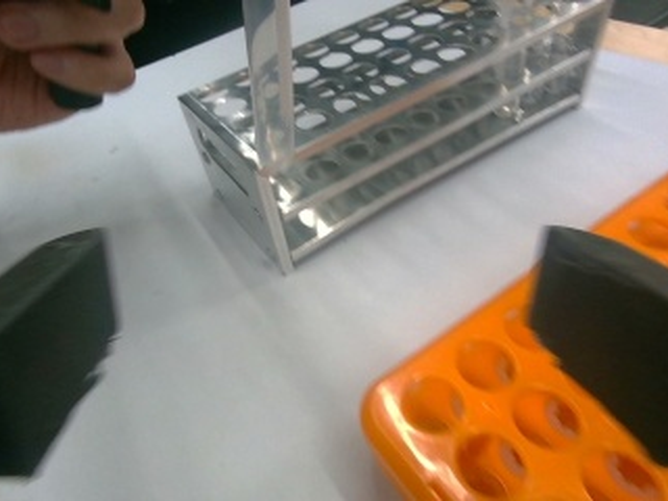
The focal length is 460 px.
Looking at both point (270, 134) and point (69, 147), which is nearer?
point (270, 134)

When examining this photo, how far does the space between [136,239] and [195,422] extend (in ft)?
0.463

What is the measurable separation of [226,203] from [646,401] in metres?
0.253

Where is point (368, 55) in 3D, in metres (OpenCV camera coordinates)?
(0.019, -0.112, 0.263)

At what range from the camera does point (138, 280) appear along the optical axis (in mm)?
260

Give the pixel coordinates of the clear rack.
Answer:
(389, 115)

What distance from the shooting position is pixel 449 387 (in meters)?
0.148

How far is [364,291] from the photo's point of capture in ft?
0.785

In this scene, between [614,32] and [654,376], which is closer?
[654,376]

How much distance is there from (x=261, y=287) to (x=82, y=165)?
0.720 ft

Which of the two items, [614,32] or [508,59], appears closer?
[508,59]

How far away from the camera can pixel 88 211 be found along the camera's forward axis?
1.026ft

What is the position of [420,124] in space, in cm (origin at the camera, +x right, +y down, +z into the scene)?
(4.8, -7.2, 26.4)

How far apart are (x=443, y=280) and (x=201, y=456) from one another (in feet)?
0.466

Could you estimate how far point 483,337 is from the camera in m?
0.159

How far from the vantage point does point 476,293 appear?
0.231 metres

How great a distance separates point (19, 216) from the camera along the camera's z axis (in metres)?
0.317

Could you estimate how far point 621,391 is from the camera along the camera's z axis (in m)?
0.073
